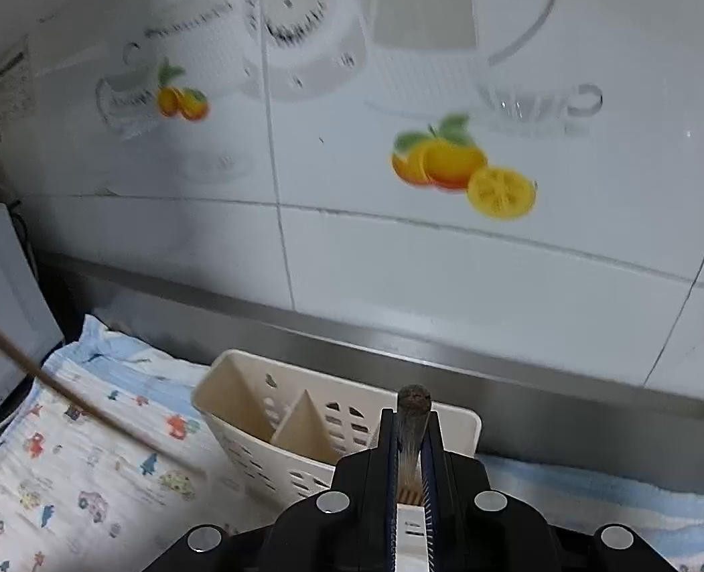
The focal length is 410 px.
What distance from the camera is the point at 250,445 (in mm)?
258

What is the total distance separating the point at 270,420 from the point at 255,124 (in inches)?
9.71

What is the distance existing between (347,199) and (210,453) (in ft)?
0.958

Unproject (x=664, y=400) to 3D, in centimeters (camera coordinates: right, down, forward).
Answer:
(26.3, 9.4, 26.5)

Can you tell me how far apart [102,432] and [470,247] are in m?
0.460

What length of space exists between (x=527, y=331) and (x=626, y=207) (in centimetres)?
13.0

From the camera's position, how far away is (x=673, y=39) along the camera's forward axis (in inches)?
5.96

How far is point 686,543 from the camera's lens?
236 millimetres

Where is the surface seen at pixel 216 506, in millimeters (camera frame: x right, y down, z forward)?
(-138, 207, 342)

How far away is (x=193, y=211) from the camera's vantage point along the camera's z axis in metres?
0.385

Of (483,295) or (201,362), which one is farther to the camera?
(201,362)

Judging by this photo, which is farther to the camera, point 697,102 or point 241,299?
point 241,299

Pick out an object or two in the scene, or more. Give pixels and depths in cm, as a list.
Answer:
- printed cloth (90, 494): 34.3 cm
- holder (264, 420): 34.1 cm

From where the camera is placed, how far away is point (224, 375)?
11.98 inches

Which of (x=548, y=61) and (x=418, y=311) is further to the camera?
(x=418, y=311)

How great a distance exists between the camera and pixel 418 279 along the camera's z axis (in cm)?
32.4

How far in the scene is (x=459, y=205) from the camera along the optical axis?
0.276 m

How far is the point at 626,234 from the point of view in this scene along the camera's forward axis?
9.08 inches
